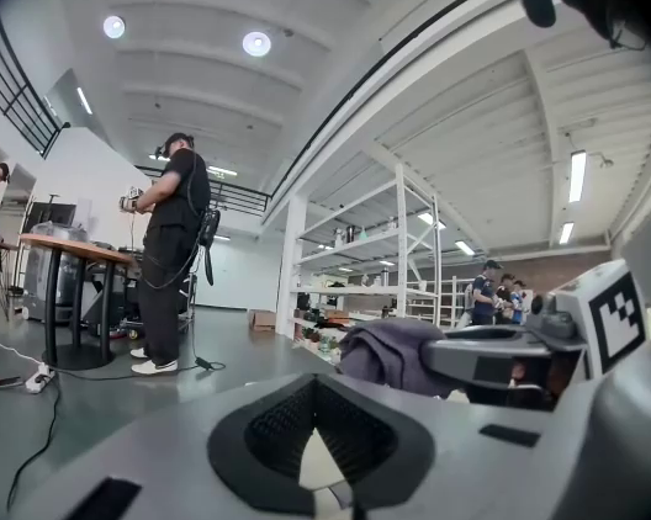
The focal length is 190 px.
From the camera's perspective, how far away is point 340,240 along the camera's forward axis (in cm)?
215.1

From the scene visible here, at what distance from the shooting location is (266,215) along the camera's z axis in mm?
4647

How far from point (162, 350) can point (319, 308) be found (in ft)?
6.440

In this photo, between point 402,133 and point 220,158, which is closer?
point 402,133

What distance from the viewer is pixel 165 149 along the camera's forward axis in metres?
1.030

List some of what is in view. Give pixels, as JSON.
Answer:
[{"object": "cloth", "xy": [388, 349]}]

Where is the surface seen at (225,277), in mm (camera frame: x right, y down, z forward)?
(-3125, 514, 5286)

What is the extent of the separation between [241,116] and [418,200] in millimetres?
5837

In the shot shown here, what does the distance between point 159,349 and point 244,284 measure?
5031 mm

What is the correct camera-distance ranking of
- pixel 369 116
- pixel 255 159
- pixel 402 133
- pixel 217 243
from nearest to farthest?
pixel 369 116 → pixel 402 133 → pixel 217 243 → pixel 255 159

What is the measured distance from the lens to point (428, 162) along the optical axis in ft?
7.917

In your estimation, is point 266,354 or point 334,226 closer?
point 266,354

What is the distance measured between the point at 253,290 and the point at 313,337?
378.0cm

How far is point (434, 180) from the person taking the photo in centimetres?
276.8

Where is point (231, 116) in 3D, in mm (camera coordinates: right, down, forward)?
(-2723, -4428, 4544)

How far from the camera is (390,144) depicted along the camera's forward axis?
2238 mm

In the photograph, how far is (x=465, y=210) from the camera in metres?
3.443

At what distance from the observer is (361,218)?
84.83 inches
